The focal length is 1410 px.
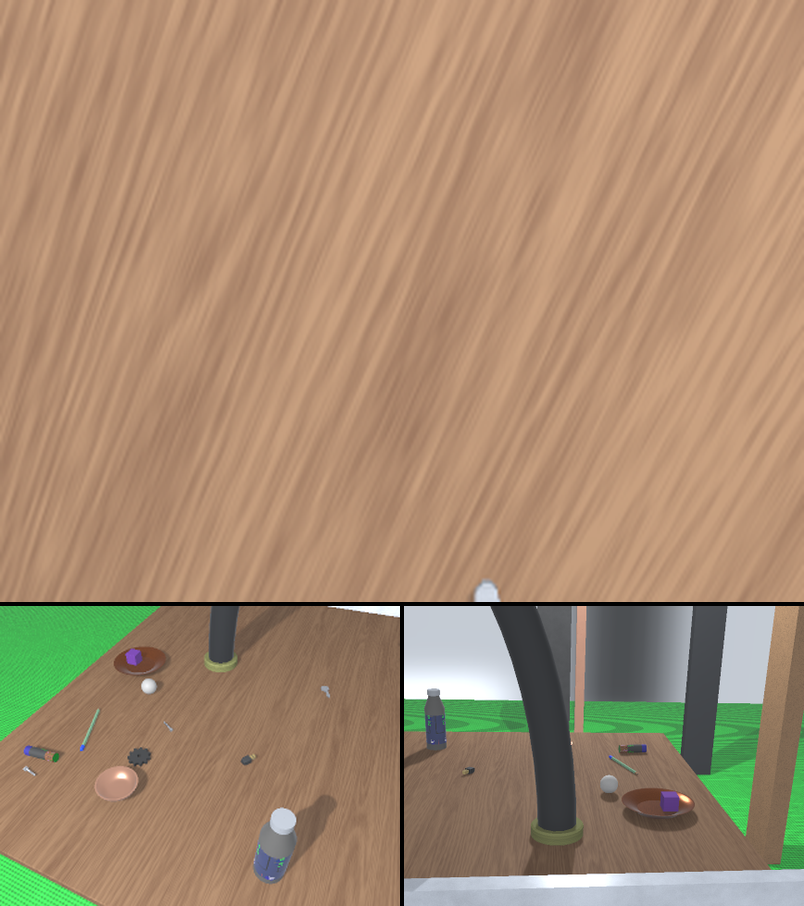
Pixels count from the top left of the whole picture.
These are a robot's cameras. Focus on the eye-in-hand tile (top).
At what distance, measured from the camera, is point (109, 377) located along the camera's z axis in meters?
0.388

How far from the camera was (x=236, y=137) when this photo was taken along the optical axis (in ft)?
1.197

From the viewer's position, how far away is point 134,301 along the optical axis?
38.0cm

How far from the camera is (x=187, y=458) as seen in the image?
39.5 cm

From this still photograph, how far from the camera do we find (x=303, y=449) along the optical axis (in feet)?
1.292

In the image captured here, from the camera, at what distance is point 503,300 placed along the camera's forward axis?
1.240 feet

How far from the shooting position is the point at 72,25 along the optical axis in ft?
1.170

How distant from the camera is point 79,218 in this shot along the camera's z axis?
37.3 cm
